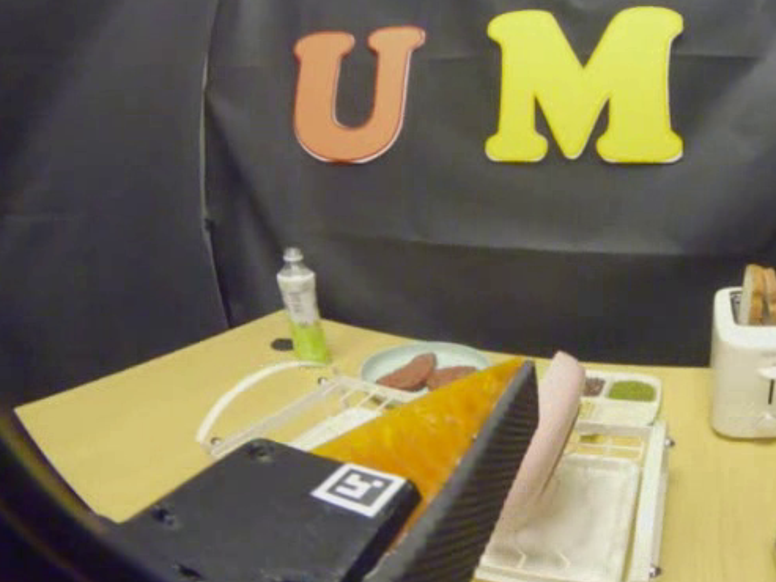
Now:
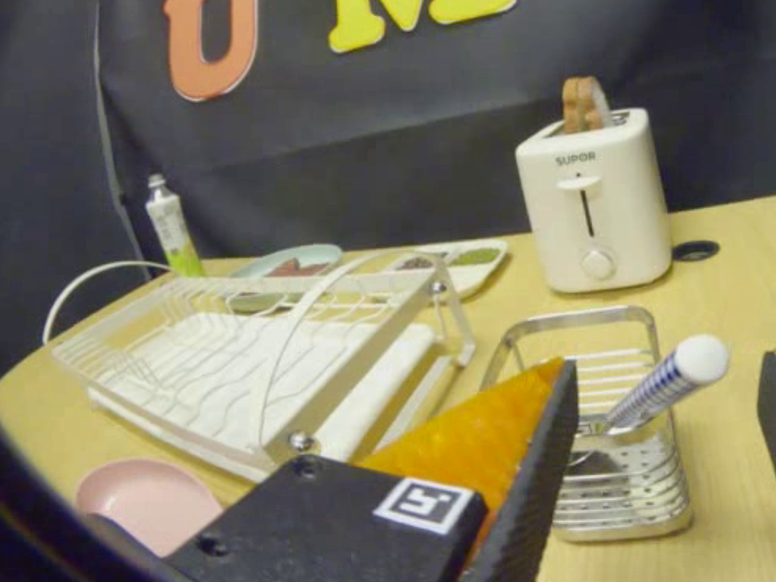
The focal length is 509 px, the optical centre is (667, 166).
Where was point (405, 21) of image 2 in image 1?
[569, 148]
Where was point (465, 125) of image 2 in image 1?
[613, 261]
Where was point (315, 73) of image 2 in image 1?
[462, 171]
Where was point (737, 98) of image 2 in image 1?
out of view
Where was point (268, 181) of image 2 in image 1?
[388, 261]
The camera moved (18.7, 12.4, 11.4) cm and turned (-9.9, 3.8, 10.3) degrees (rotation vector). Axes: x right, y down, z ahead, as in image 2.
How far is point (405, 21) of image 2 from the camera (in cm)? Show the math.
Same point in image 1: (569, 148)
Lens distortion: too large to triangulate
Estimated depth ≈ 71.2 cm
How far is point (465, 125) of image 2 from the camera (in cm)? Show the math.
Same point in image 1: (613, 261)
Lens distortion: too large to triangulate
Estimated depth ≈ 74.0 cm
